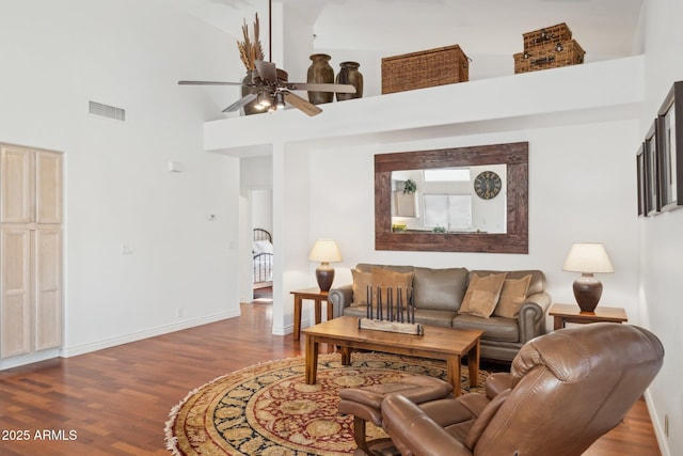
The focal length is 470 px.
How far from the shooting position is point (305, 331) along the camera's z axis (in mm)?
4016

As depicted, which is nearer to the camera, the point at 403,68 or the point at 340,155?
the point at 403,68

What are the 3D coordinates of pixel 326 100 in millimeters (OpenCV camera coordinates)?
(-192, -1572, 5773)

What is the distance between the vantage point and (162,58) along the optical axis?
6121 millimetres

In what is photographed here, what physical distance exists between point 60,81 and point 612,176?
19.1ft

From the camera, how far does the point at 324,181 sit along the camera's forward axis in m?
6.41

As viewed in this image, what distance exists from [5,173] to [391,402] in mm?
4411

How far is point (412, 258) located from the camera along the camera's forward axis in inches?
230

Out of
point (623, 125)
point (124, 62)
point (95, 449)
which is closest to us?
point (95, 449)

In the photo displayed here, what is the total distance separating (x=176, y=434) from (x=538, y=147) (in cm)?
440

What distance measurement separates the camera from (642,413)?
3.50 meters

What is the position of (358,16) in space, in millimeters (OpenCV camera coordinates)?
(215, -2749, 6066)

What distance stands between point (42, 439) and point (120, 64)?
4.26 meters

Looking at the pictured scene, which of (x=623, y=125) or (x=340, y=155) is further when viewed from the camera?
(x=340, y=155)

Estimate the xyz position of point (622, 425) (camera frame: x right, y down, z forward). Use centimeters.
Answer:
(198, 139, 328)

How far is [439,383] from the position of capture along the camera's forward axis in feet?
8.84

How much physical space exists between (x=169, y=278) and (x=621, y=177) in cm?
548

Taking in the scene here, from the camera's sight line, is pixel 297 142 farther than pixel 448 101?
Yes

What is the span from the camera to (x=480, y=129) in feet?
16.7

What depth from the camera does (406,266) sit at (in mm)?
5613

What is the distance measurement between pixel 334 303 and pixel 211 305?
2.46 metres

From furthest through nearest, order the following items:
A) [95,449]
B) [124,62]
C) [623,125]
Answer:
[124,62] > [623,125] > [95,449]

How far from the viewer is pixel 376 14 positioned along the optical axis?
5.85 m
